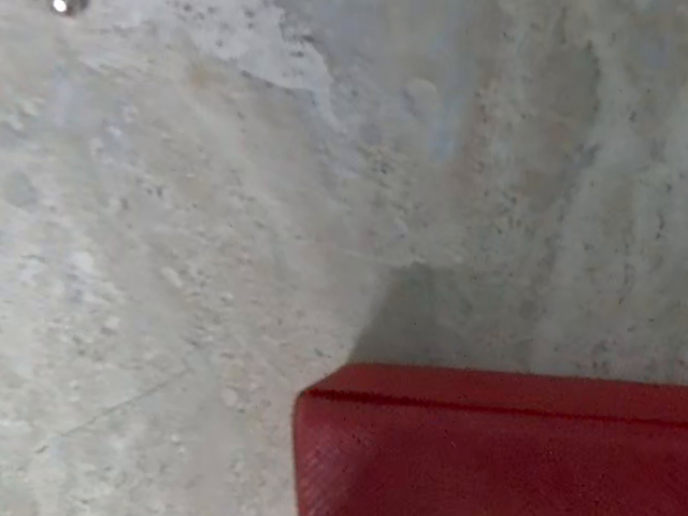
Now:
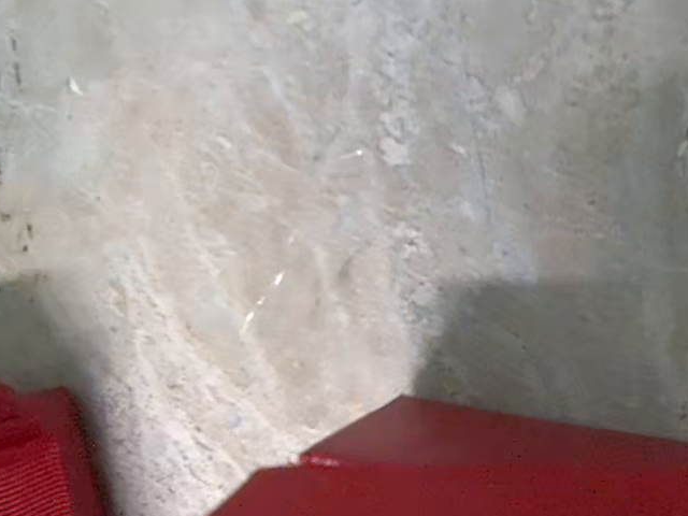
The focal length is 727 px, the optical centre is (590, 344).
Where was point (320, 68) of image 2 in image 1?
[5, 514]
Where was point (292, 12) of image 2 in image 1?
out of view
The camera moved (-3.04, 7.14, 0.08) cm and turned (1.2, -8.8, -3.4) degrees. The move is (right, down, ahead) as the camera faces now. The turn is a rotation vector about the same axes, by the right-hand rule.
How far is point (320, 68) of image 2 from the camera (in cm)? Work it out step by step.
In image 1: (5, 514)
Lens distortion: small, but non-square pixels can throw off triangulation
Depth by eye ~ 13.3 cm
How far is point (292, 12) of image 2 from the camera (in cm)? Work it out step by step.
In image 1: out of view, so can't triangulate
Depth by eye ~ 13.3 cm
